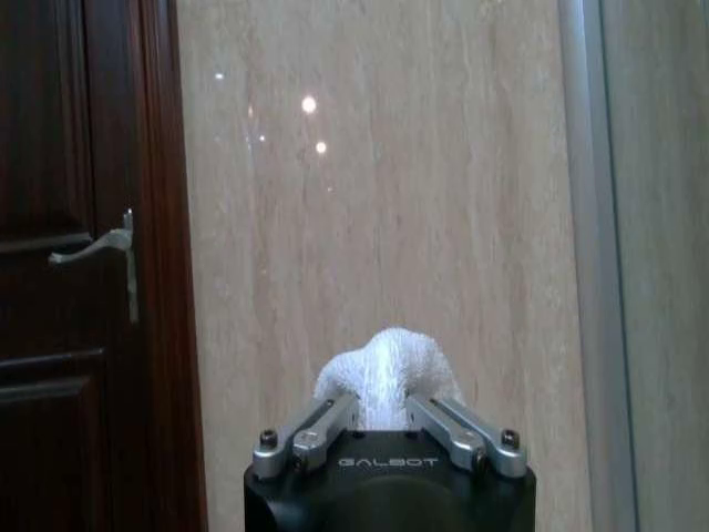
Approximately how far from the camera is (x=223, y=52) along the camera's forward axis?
46.1cm

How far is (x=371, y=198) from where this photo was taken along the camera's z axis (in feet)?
1.503

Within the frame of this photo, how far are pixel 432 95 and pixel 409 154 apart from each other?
0.065 metres

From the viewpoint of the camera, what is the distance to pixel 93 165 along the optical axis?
553mm

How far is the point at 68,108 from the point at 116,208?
141mm

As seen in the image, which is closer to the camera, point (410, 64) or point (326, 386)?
point (326, 386)

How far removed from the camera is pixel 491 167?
1.505ft

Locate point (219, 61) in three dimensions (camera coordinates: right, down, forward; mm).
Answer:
(-178, -204, 461)

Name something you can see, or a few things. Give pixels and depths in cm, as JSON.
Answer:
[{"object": "door", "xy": [67, 278], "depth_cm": 55.2}, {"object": "white towel", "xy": [386, 367], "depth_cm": 17.6}, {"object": "beige wall", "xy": [387, 200], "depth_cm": 45.8}]

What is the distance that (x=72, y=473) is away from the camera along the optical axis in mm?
549

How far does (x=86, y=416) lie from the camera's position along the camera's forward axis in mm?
550

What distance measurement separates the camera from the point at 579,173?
0.443 m

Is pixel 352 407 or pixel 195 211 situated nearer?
pixel 352 407

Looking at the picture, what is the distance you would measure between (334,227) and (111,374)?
39.6 cm

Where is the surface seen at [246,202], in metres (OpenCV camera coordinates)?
(-0.142, -0.067, 0.458)

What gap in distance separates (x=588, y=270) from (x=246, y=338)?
42.9cm

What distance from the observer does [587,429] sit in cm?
44.4
